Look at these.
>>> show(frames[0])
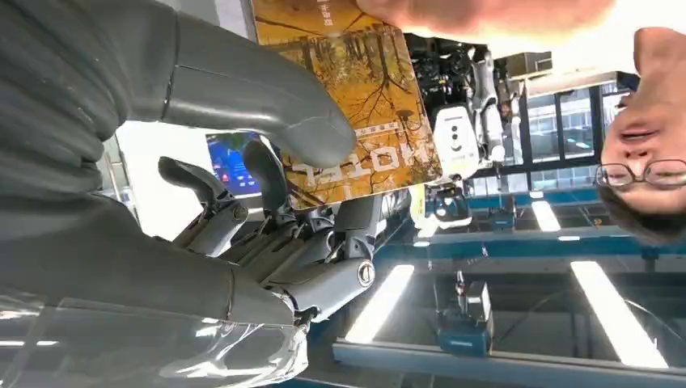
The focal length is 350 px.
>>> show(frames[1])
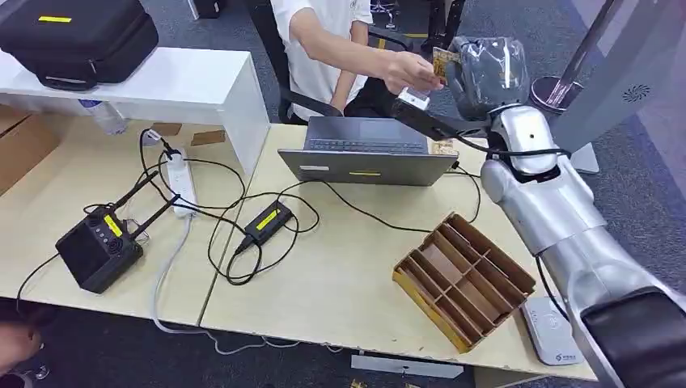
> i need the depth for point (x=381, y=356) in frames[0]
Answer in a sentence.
It's roughly 2.24 m from the lens.
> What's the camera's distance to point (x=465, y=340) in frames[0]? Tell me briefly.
About 1.91 m from the camera.
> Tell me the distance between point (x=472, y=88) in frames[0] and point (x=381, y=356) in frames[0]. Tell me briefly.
Straight line: 1.72 m.
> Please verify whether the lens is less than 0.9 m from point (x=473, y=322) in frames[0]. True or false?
false
